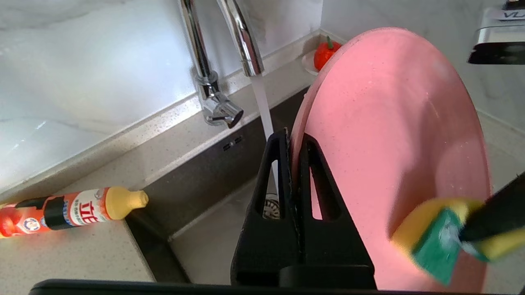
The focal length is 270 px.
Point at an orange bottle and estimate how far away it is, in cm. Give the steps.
Location: (64, 211)
Endpoints: (70, 193), (75, 226)
Size in pixels = √((75 − 70)² + (226 − 193)²) = 33 px
True size ≈ 4.8 cm
Depth = focal length × true size ÷ size in pixels = 270 × 4.8 ÷ 33 = 39.3 cm
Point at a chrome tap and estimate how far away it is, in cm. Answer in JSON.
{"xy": [214, 97], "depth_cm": 46.6}
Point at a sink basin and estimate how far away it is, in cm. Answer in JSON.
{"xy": [185, 228], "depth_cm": 61.3}
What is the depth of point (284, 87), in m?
0.57
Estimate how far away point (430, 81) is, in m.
0.20
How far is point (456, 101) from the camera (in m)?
0.21
